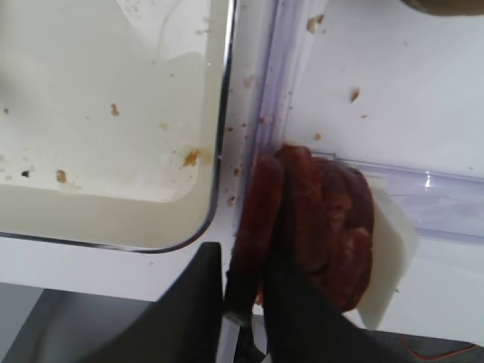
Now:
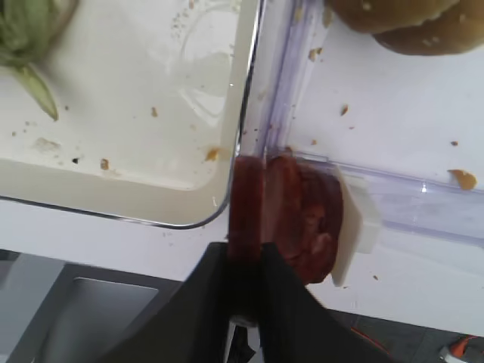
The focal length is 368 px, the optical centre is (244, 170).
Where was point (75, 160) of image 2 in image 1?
[25, 173]
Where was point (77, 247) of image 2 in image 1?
[43, 272]
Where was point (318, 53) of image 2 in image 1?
[319, 22]
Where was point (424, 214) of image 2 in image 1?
[456, 216]
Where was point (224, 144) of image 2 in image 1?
[204, 144]
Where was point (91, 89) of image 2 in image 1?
[31, 85]
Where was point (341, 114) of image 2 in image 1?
[351, 100]
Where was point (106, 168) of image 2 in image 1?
[63, 180]
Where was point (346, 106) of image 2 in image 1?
[357, 89]
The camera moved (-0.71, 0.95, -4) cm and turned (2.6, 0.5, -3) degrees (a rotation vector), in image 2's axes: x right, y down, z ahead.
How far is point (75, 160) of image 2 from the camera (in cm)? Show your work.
In image 1: (25, 173)
Lens distortion: small
Corrected for the turn = (25, 173) rotated by (-2.6, -0.5, 3) degrees = (20, 178)
Parallax in x = 20 − 75 = -55 px
Pixels from centre = 20 − 244 = -224 px
Depth = (focal length × move right − pixels from centre × move ahead) / parallax = (368 × (-0.71) − (-224) × (-4)) / (-55) = (-261.28 − 896) / (-55) = -1157.28 / (-55) = 21.0 cm
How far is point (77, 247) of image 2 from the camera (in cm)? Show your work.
In image 1: (43, 272)
Lens distortion: small
Corrected for the turn = (43, 272) rotated by (-2.6, -0.5, 3) degrees = (31, 280)
Parallax in x = 31 − 77 = -46 px
Pixels from centre = 31 − 244 = -213 px
Depth = (focal length × move right − pixels from centre × move ahead) / parallax = (368 × (-0.71) − (-213) × (-4)) / (-46) = (-261.28 − 852) / (-46) = -1113.28 / (-46) = 24.2 cm
